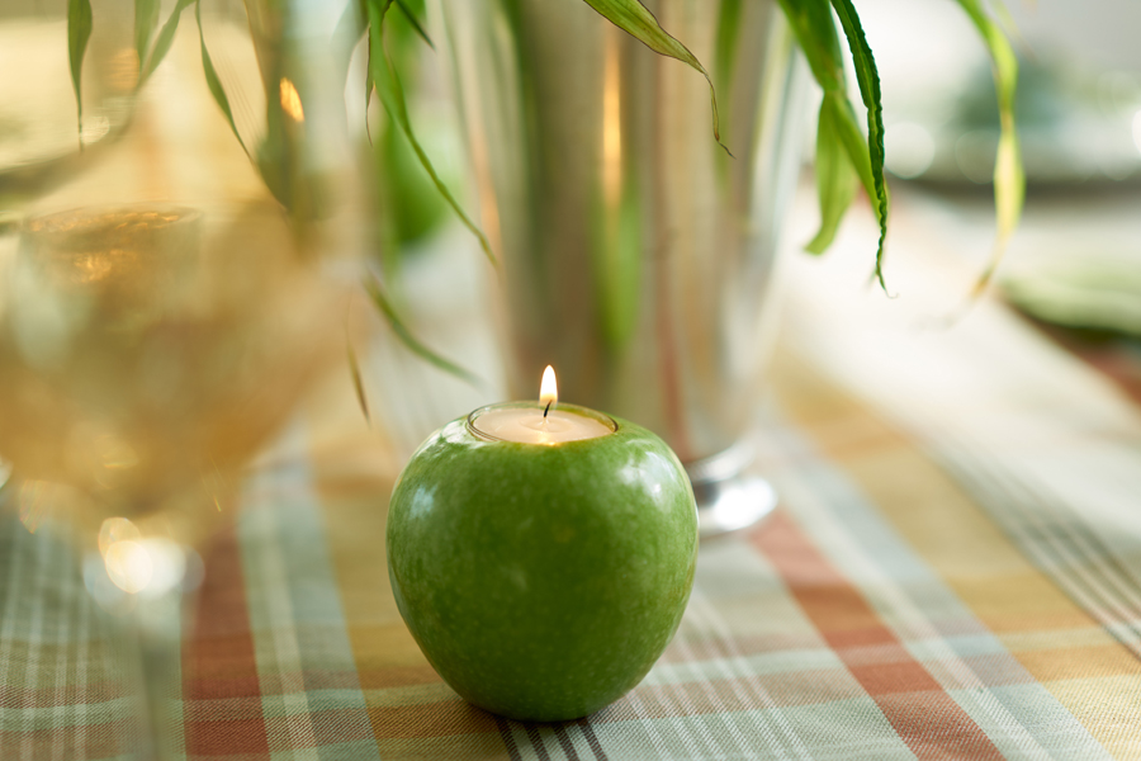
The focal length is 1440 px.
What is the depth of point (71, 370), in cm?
30.6
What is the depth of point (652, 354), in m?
0.469
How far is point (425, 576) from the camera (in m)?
0.365
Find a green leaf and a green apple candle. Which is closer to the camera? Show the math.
Green leaf: at (832, 175), depth ≈ 44.2 cm
Green apple candle: at (543, 556), depth ≈ 35.4 cm
Depths: 35.4 < 44.2
Closer: green apple candle
